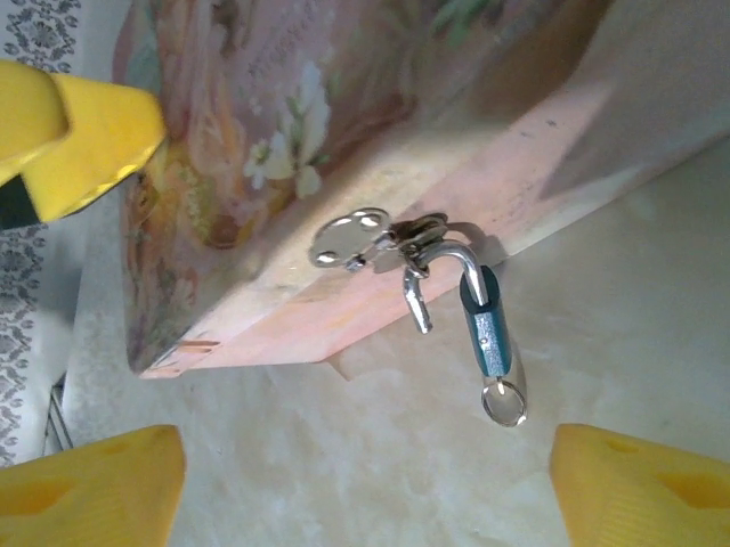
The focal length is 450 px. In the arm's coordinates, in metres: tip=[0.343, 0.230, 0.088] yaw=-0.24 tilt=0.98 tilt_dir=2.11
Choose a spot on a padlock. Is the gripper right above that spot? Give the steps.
Padlock: pixel (488, 334)
Where the gripper would land: (533, 415)
Error right in the image ≈ 0.003 m
Error up in the image ≈ 0.024 m
Image right, in the arm's axes = (cos(yaw), sin(yaw)) = (cos(-0.24), sin(-0.24)) = (0.971, -0.238)
Image up, in the arm's axes = (-sin(yaw), cos(yaw)) = (0.238, 0.971)
Move = error right × image right + error up × image up = 0.003 × (0.971, -0.238) + 0.024 × (0.238, 0.971) = (0.009, 0.023) m
Goal = tip + move = (0.343, 0.230) + (0.009, 0.023) = (0.352, 0.253) m
Length of the move = √(0.009² + 0.023²) = 0.025 m
Lined up (within 0.02 m)? 0.025 ≥ 0.02, so no
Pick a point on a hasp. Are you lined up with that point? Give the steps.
Hasp: pixel (371, 237)
Where the gripper would land: (533, 415)
Error right in the image ≈ 0.001 m
Error up in the image ≈ 0.045 m
Image right, in the arm's axes = (cos(yaw), sin(yaw)) = (cos(-0.24), sin(-0.24)) = (0.971, -0.238)
Image up, in the arm's axes = (-sin(yaw), cos(yaw)) = (0.238, 0.971)
Move = error right × image right + error up × image up = 0.001 × (0.971, -0.238) + 0.045 × (0.238, 0.971) = (0.012, 0.043) m
Goal = tip + move = (0.343, 0.230) + (0.012, 0.043) = (0.355, 0.273) m
Length of the move = √(0.012² + 0.043²) = 0.045 m
Lined up (within 0.02 m)? 0.045 ≥ 0.02, so no
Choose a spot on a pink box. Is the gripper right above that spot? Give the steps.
Pink box: pixel (342, 101)
Where the gripper would land: (533, 415)
Error right in the image ≈ 0.006 m (measured in the arm's xy plane; from this camera angle, the point appears left of the landing spot)
Error up in the image ≈ 0.071 m
Image right, in the arm's axes = (cos(yaw), sin(yaw)) = (cos(-0.24), sin(-0.24)) = (0.971, -0.238)
Image up, in the arm's axes = (-sin(yaw), cos(yaw)) = (0.238, 0.971)
Move = error right × image right + error up × image up = 0.006 × (0.971, -0.238) + 0.071 × (0.238, 0.971) = (0.023, 0.068) m
Goal = tip + move = (0.343, 0.230) + (0.023, 0.068) = (0.366, 0.298) m
Length of the move = √(0.023² + 0.068²) = 0.072 m
Lined up (within 0.02 m)? 0.072 ≥ 0.02, so no
